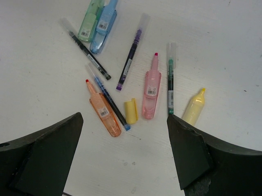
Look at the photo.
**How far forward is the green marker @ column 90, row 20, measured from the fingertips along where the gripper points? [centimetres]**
20.5 cm

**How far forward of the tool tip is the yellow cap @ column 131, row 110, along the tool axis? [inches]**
3.1 in

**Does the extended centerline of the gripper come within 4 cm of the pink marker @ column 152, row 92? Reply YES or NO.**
NO

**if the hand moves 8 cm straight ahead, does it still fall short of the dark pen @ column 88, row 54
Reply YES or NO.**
YES

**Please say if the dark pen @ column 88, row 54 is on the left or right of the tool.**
left

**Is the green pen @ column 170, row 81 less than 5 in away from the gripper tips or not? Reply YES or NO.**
NO

